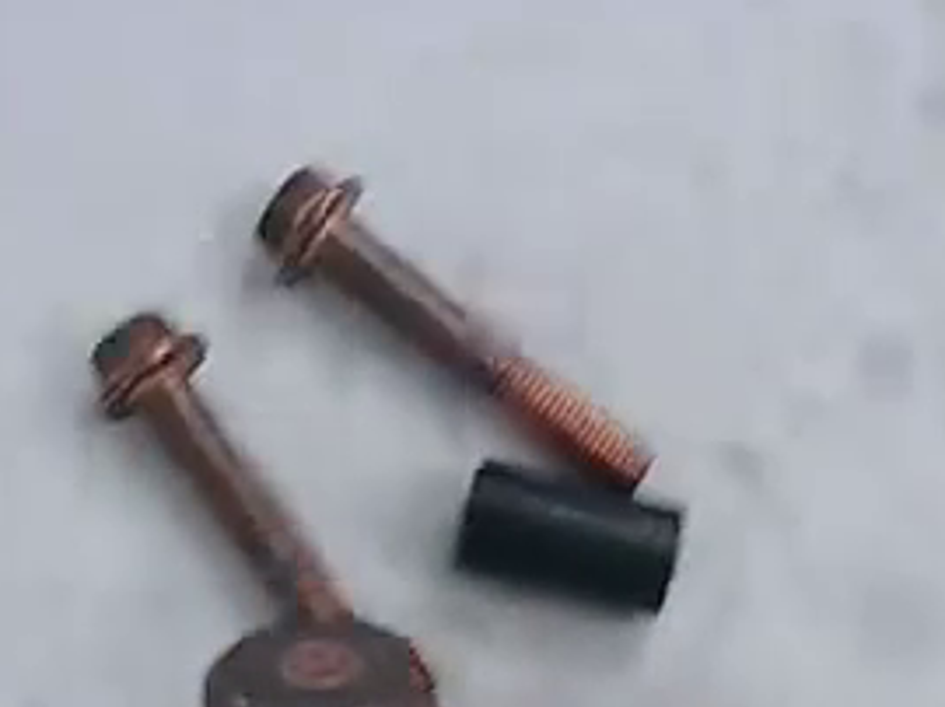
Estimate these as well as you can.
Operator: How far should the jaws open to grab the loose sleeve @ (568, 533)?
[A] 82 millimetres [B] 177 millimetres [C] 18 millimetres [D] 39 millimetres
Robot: C
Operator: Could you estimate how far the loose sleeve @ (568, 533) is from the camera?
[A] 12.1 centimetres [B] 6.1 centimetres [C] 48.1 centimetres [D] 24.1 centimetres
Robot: D
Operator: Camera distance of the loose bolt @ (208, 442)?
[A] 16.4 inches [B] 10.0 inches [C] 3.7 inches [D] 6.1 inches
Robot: B
